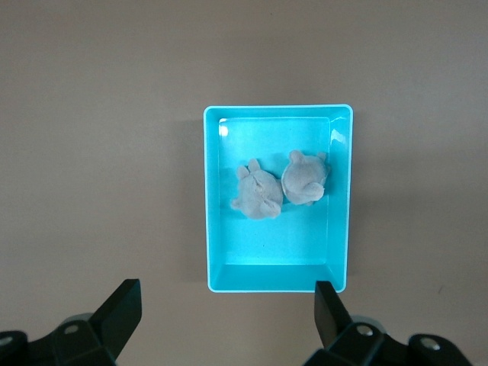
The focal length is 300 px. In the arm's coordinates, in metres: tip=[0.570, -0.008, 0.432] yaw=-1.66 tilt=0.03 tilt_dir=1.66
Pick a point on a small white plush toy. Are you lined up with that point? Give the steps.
Small white plush toy: pixel (260, 200)
Going straight down, the gripper lands at: (246, 201)
Error right in the image ≈ 0.025 m
Error up in the image ≈ 0.003 m
Image right, in the arm's axes = (cos(yaw), sin(yaw)) = (cos(-1.66), sin(-1.66)) = (-0.089, -0.996)
Image up, in the arm's axes = (-sin(yaw), cos(yaw)) = (0.996, -0.089)
Move = error right · image right + error up · image up = 0.025 · (-0.089, -0.996) + 0.003 · (0.996, -0.089) = (0.001, -0.025) m
Goal = tip + move = (0.570, -0.008) + (0.001, -0.025) = (0.571, -0.033) m
Length of the move = √(0.001² + (-0.025)²) = 0.025 m
Lined up (within 0.02 m)? 0.025 ≥ 0.02, so no
